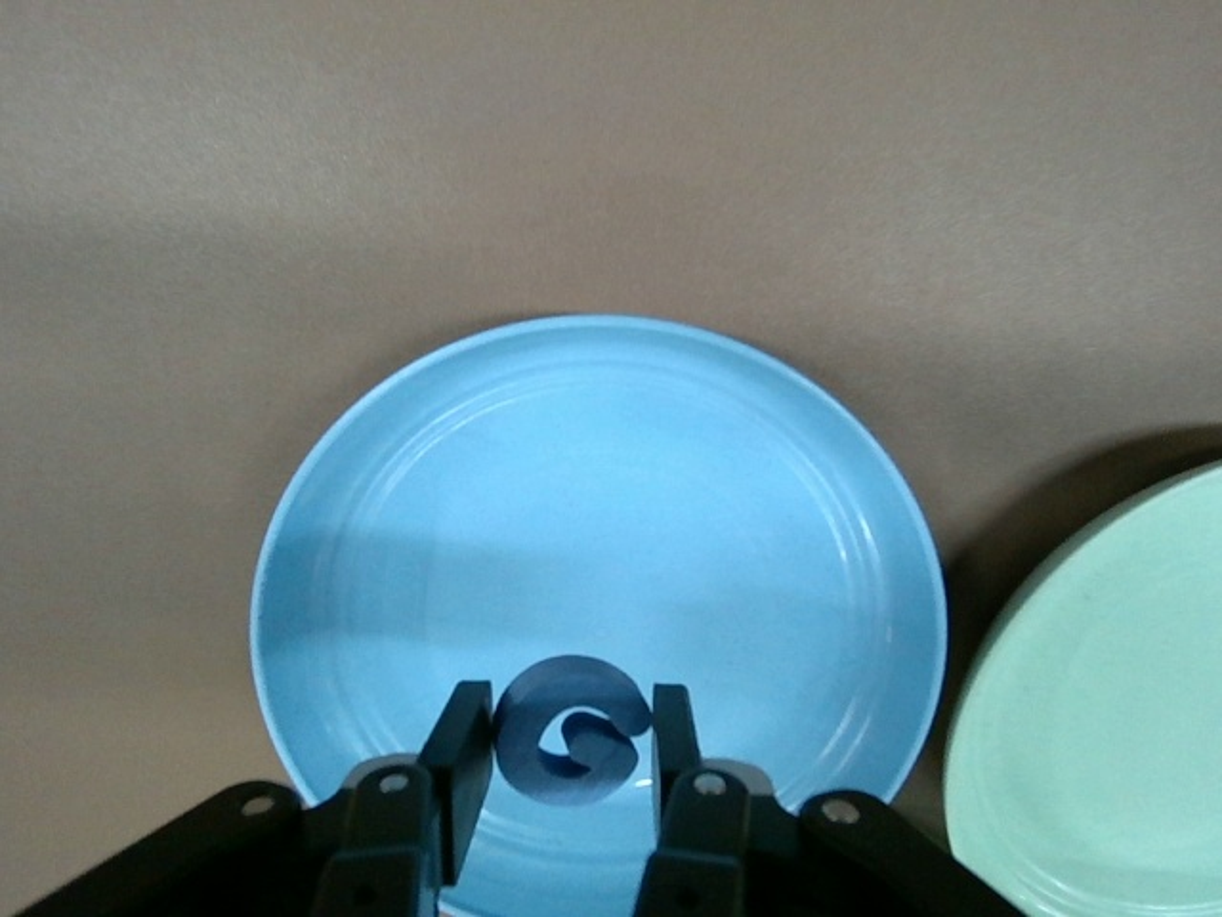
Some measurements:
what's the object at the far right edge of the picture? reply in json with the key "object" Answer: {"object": "plate"}
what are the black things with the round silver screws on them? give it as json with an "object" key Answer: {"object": "gripper fingers"}
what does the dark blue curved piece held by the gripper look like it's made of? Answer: plastic or foam, probably
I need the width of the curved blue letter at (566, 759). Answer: Around 1.2 in
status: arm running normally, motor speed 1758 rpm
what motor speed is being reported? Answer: 1758 rpm
